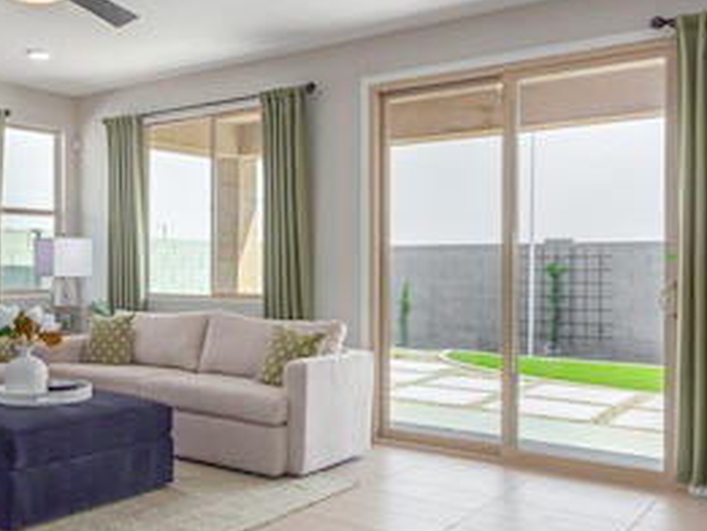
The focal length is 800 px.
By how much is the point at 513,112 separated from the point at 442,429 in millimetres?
2102

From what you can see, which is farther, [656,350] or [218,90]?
[218,90]

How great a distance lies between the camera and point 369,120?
5.64 m

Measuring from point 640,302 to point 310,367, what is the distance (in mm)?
1904

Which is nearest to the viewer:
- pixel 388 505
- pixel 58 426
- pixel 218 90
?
pixel 58 426

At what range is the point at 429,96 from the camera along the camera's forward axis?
563 centimetres

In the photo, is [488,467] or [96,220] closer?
[488,467]

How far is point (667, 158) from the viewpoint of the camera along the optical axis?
4.93 meters

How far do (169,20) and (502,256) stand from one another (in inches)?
100

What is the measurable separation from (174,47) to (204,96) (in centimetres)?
74

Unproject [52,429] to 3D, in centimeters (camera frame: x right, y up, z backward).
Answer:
(-138, -76, -348)

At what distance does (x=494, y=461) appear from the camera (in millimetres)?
5276

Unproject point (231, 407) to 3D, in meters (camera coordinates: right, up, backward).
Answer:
(-0.72, -0.82, -4.61)

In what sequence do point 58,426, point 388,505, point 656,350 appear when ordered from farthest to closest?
point 656,350
point 388,505
point 58,426

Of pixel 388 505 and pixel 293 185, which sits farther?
pixel 293 185

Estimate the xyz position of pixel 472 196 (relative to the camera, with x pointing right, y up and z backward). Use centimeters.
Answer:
(71, 45, -553)

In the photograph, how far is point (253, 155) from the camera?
6252mm

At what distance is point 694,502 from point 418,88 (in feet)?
9.42

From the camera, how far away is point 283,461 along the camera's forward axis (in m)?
4.57

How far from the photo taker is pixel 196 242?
649 cm

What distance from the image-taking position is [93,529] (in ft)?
11.2

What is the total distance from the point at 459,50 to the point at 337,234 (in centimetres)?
142

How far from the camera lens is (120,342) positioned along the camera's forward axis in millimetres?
5576
